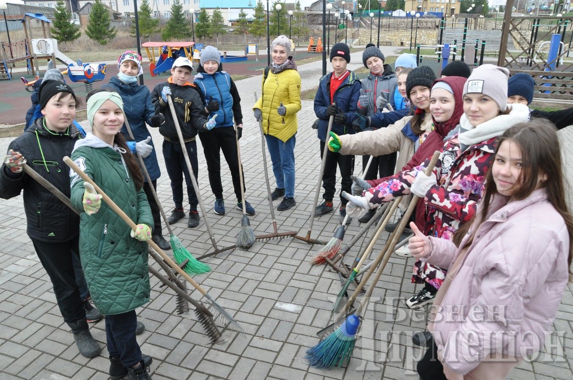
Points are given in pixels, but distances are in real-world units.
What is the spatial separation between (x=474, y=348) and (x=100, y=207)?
2.09 m

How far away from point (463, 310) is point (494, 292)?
245 mm

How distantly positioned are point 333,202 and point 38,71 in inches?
836

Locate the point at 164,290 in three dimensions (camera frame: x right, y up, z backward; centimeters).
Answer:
(-117, -97, -411)

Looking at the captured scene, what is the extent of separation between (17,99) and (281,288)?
15536 mm

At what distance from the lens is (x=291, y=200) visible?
589 centimetres

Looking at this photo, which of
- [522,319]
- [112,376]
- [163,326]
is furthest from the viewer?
[163,326]

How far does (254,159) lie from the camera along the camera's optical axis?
314 inches

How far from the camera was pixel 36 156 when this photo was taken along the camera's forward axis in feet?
9.61

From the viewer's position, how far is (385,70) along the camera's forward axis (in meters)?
5.51

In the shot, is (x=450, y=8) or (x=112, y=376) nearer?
(x=112, y=376)

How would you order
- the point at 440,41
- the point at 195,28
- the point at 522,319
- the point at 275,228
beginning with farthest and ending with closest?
the point at 195,28 > the point at 440,41 > the point at 275,228 > the point at 522,319

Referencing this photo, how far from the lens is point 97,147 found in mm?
2648

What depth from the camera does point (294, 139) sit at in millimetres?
5715

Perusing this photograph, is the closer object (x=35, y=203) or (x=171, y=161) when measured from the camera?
(x=35, y=203)

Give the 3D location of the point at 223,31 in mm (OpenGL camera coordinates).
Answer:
(-6650, 16873, -45438)

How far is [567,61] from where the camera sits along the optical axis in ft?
82.3

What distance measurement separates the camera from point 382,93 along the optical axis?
201 inches

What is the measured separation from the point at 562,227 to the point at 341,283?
255cm

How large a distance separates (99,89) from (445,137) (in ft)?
8.71

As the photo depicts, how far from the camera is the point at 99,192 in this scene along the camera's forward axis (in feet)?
7.95

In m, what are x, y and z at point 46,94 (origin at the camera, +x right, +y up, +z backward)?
(-1.65, 0.66, -2.95)

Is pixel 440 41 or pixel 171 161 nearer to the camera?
pixel 171 161
